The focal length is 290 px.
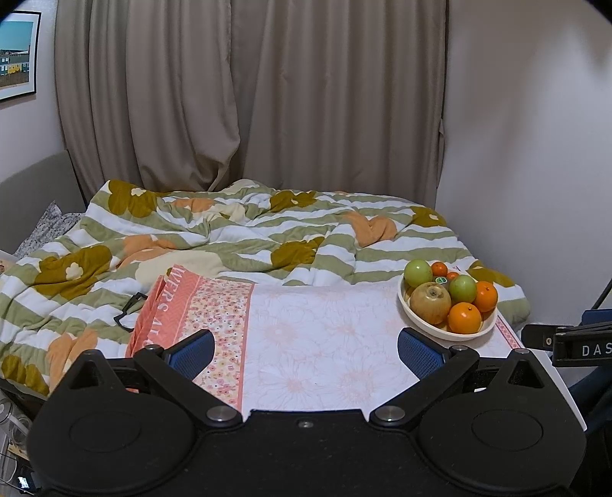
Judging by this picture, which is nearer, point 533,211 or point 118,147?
point 533,211

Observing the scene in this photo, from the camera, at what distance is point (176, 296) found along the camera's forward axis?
496mm

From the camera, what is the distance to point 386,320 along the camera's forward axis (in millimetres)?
464

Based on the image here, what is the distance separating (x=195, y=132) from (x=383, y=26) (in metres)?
1.10

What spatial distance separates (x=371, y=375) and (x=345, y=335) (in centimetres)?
8.3

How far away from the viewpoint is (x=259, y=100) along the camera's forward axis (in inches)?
48.51

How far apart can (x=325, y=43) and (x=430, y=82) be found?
0.59 metres

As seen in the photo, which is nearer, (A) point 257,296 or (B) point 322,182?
(A) point 257,296

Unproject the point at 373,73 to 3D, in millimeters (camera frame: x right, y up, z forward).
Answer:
(350, 993, 1193)

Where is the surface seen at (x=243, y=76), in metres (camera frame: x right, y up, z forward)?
(-0.308, 0.946, 1.168)

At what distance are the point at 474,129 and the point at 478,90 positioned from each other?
0.645ft

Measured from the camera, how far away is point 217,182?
1.40 meters

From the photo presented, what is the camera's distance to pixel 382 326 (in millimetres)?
453

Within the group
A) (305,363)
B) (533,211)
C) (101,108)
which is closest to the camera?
(305,363)

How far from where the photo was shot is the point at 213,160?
1310 millimetres

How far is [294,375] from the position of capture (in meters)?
0.37

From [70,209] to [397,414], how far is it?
176.3 cm

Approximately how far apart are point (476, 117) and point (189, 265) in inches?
53.05

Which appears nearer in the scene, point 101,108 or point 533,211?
point 533,211

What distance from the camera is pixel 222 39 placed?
96.8 centimetres

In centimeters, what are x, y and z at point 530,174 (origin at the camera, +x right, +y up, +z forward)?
(82.7, 33.7, 76.9)

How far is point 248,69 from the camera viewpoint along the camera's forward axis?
1151mm

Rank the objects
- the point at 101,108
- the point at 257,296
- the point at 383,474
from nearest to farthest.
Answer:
1. the point at 383,474
2. the point at 257,296
3. the point at 101,108
